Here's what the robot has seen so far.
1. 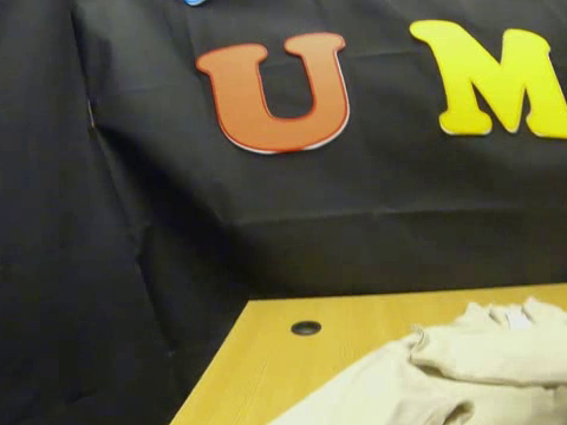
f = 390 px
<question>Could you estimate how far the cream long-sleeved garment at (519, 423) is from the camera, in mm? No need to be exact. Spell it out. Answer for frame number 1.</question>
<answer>two hundred eighty-seven millimetres</answer>
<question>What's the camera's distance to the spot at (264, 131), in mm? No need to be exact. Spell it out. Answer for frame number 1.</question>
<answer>seven hundred forty millimetres</answer>
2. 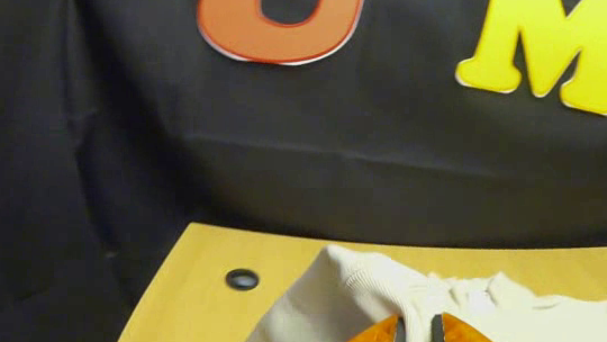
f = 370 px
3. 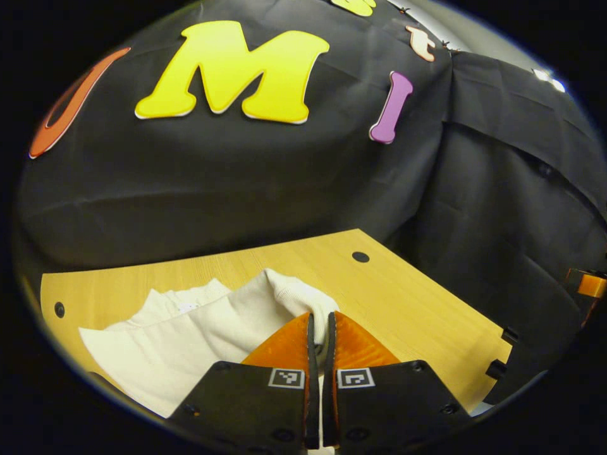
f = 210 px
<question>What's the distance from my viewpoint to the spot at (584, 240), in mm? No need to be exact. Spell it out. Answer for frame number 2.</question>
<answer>six hundred two millimetres</answer>
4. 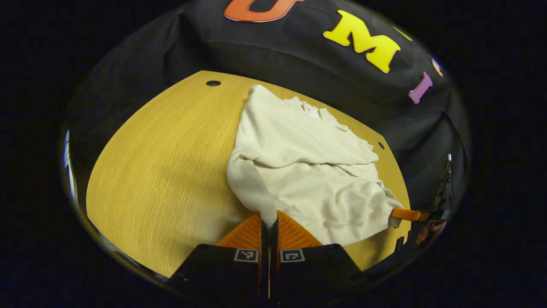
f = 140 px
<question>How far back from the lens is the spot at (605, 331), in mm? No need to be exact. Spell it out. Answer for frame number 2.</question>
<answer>three hundred sixty-five millimetres</answer>
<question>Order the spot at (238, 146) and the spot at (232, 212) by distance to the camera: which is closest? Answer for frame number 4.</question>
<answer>the spot at (232, 212)</answer>
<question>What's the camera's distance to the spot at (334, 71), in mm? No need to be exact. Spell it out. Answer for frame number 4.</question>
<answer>three hundred ninety-six millimetres</answer>
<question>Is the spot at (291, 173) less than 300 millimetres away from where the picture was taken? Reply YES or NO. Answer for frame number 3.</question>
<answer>NO</answer>
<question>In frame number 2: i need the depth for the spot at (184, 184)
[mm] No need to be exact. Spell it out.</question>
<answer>six hundred fifty-one millimetres</answer>
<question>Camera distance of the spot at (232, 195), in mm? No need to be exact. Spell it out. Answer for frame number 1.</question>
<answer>seven hundred fifty-three millimetres</answer>
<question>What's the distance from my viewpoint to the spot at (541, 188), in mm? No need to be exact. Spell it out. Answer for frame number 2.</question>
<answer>five hundred fifty-six millimetres</answer>
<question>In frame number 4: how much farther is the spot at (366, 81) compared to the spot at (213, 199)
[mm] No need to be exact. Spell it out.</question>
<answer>two hundred twenty-nine millimetres</answer>
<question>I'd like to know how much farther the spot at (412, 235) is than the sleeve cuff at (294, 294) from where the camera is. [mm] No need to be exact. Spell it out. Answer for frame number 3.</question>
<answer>six hundred eighty-three millimetres</answer>
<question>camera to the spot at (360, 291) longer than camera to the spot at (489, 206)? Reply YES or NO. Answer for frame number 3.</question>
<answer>NO</answer>
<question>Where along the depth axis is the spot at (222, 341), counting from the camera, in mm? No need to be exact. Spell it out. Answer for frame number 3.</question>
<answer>one hundred eighty-eight millimetres</answer>
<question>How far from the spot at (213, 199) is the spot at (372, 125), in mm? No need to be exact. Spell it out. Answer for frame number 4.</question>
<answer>seven hundred eighty-three millimetres</answer>
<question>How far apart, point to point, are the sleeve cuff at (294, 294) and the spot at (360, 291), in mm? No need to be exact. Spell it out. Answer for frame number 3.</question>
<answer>three hundred nineteen millimetres</answer>
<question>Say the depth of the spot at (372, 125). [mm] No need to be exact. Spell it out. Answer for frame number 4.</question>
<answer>five hundred seventy-two millimetres</answer>
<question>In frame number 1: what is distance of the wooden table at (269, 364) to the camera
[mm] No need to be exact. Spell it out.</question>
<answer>four hundred ninety-three millimetres</answer>
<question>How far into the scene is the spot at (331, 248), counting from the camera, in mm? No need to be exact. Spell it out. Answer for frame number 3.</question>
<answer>five hundred sixty-four millimetres</answer>
